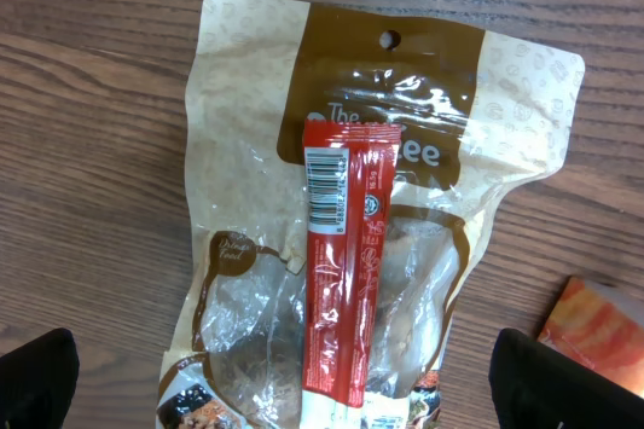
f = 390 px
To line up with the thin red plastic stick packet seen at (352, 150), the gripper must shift right.
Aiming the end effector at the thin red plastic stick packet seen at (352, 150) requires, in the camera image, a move up.
